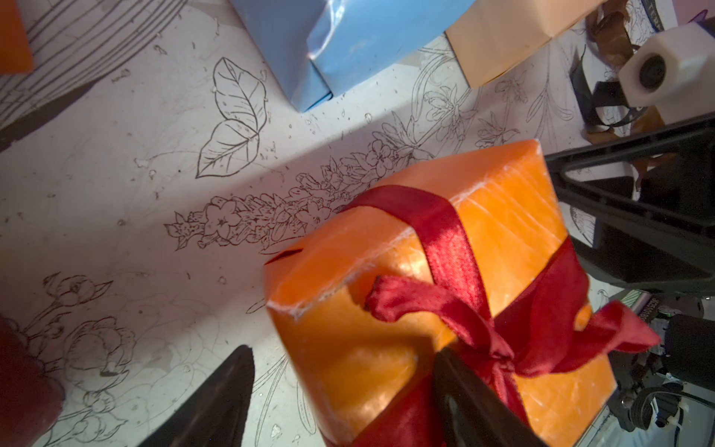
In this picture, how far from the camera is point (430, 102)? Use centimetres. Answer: 19 centimetres
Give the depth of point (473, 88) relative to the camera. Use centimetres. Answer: 21 centimetres
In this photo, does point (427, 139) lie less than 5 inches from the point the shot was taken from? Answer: No
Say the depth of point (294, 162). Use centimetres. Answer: 16 centimetres
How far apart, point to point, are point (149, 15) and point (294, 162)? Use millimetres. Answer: 101 millimetres
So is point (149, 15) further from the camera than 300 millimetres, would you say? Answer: No
